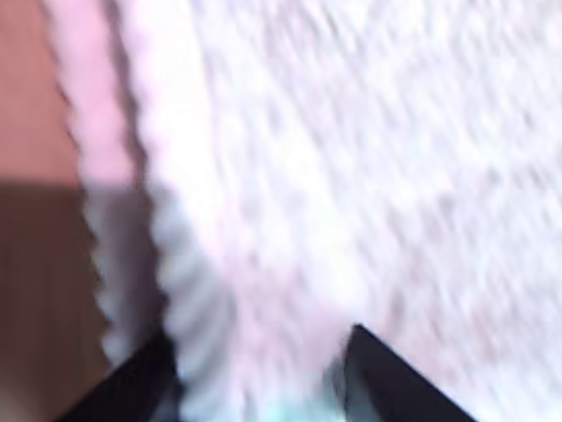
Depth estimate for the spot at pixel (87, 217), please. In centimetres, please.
That's 12.8 cm.
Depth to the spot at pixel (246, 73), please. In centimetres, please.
About 12.8 cm from the camera.
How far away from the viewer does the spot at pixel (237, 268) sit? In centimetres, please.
The spot at pixel (237, 268) sits about 12.8 cm away.
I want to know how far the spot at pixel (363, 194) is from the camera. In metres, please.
0.139 m.
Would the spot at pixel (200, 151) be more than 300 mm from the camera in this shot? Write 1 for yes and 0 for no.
0
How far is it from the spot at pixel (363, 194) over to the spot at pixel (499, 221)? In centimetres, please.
Just about 2.8 cm.
